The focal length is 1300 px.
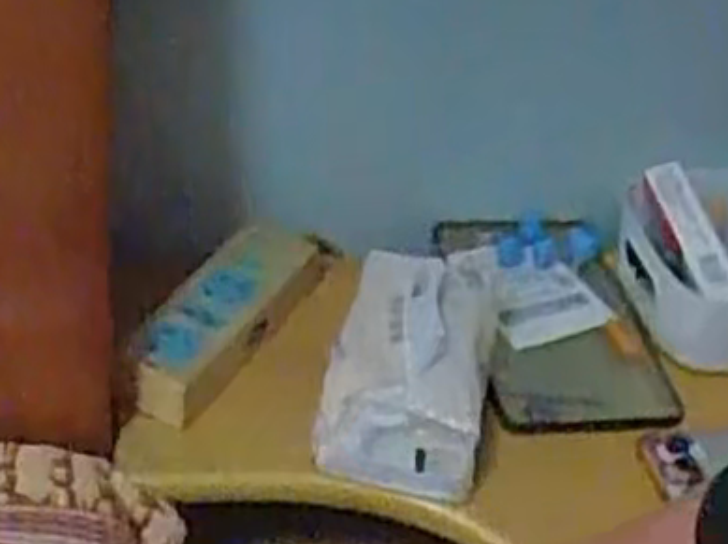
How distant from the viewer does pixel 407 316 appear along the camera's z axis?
2.545 feet

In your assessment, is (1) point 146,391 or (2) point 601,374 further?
(2) point 601,374

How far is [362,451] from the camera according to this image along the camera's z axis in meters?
0.75

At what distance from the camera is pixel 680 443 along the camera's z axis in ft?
2.62

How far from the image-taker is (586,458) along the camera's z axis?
2.602 ft

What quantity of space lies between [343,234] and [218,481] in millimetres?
229

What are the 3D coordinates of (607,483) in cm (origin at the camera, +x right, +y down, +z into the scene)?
(14.1, 12.3, 78.1)

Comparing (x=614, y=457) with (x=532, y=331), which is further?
(x=532, y=331)

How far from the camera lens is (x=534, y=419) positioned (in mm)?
818

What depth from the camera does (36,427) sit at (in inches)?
28.74

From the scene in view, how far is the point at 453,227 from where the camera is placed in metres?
0.96

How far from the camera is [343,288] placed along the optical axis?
2.972 feet

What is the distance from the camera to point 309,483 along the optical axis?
0.77 meters

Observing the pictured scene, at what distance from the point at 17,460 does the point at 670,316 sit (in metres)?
0.43

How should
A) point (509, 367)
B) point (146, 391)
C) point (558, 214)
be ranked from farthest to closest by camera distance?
point (558, 214) > point (509, 367) > point (146, 391)

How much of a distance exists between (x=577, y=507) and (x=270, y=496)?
17.8 cm

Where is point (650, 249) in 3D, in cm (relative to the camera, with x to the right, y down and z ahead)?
(19.8, -1.6, 92.8)

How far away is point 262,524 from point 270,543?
0.01 metres

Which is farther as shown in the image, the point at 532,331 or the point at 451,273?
the point at 532,331

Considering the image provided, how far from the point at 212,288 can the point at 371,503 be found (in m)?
0.17

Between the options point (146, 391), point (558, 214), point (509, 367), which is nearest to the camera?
point (146, 391)

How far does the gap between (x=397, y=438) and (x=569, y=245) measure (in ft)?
0.98

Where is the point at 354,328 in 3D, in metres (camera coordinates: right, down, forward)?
(-0.006, 0.033, 0.770)
